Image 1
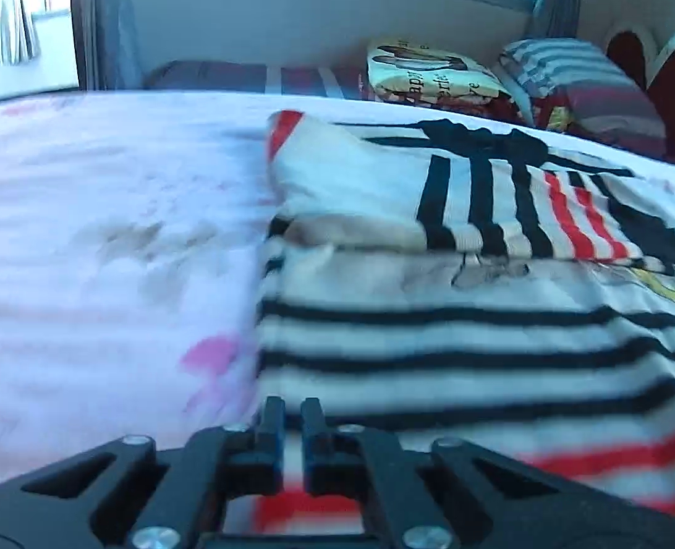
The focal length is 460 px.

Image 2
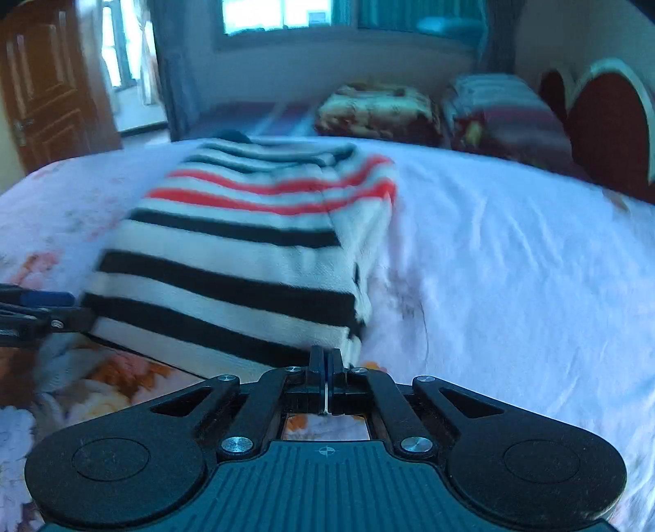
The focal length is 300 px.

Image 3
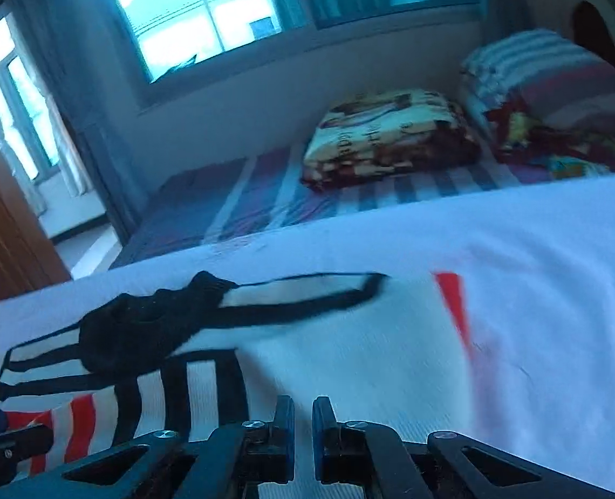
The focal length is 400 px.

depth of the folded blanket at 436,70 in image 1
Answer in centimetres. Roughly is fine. 134 centimetres, roughly.
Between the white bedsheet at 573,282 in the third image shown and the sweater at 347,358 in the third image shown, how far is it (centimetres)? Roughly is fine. roughly 15 centimetres
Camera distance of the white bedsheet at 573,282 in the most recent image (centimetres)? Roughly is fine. Estimated at 22 centimetres.
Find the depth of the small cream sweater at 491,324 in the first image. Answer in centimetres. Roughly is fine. Maybe 24 centimetres.
